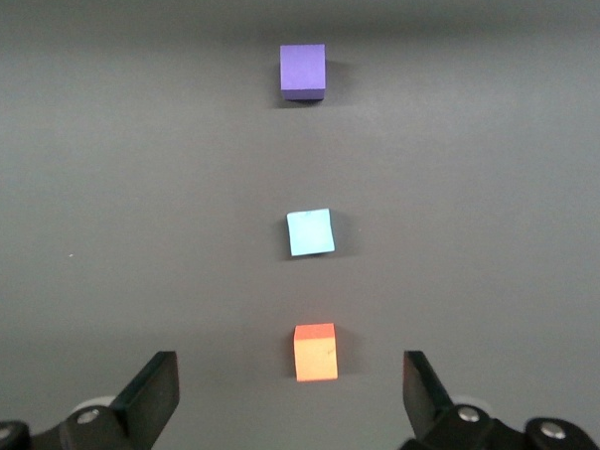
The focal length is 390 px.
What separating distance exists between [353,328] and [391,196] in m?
0.221

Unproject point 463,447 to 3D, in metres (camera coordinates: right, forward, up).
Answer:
(0.040, 0.091, -0.054)

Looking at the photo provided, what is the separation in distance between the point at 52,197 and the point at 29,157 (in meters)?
0.071

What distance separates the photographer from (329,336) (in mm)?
574

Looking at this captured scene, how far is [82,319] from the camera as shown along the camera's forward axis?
2.084ft

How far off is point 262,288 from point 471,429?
1.754 ft

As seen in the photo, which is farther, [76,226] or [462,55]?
[76,226]

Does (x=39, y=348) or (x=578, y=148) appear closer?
(x=578, y=148)

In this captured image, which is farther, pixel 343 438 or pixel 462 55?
pixel 343 438

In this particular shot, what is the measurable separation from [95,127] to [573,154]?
0.745 meters

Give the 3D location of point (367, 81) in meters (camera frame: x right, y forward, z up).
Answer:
(0.103, 0.585, 0.218)

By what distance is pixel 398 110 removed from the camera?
587 mm

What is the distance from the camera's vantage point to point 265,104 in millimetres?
593

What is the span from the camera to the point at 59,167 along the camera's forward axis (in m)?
0.614

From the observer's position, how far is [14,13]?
596 mm

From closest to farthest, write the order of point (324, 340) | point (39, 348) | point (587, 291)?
point (324, 340) → point (587, 291) → point (39, 348)

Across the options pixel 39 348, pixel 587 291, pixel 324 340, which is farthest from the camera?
pixel 39 348

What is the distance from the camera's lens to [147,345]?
63.5cm

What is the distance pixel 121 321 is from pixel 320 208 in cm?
37.5

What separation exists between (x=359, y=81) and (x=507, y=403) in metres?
0.575

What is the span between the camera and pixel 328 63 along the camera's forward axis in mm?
584

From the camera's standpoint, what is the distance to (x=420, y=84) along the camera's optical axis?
0.582 m

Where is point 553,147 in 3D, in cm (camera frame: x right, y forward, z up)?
(39.3, 58.2, 12.0)
